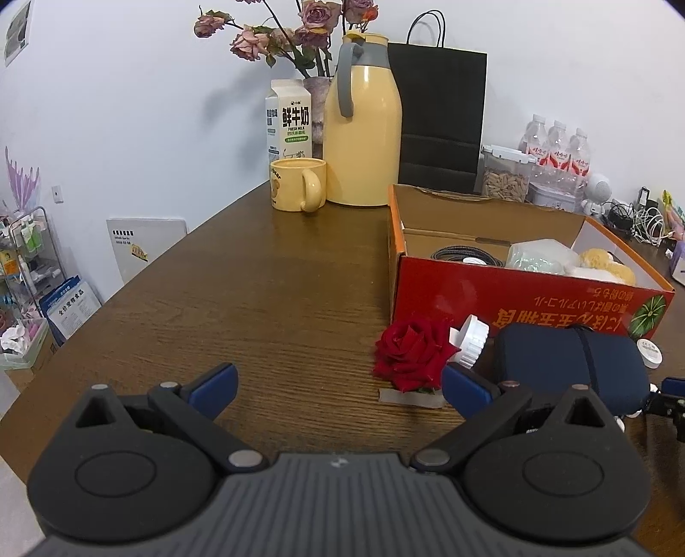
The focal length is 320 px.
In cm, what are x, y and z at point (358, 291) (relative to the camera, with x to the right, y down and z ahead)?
(1.9, 0.5, 32.2)

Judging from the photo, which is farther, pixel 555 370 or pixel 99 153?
pixel 99 153

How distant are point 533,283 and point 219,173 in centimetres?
85.9

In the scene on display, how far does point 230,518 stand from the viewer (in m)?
0.041

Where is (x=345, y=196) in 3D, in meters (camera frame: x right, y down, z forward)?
(0.009, -0.157, 0.544)

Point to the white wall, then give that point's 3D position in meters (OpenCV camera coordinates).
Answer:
(128, 107), at (-0.698, -0.591, 0.758)

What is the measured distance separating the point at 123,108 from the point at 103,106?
119mm

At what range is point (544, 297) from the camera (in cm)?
22.7

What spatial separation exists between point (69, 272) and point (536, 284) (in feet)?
6.150

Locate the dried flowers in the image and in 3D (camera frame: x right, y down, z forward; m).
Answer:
(296,34), at (-0.080, -0.461, 0.447)

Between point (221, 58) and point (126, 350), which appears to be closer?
point (126, 350)

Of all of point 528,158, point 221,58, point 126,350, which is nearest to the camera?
point 126,350

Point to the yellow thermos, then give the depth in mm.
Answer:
(364,142), 492 mm

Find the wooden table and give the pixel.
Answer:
[256,274]

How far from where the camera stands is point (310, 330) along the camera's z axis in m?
0.269

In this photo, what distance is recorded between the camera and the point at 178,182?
0.876 m

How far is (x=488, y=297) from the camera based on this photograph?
0.771 ft

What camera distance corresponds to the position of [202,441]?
0.209 feet

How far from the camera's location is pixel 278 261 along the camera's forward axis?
0.372 m

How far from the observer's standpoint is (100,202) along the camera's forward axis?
972 millimetres

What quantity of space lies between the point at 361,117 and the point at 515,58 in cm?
47.2
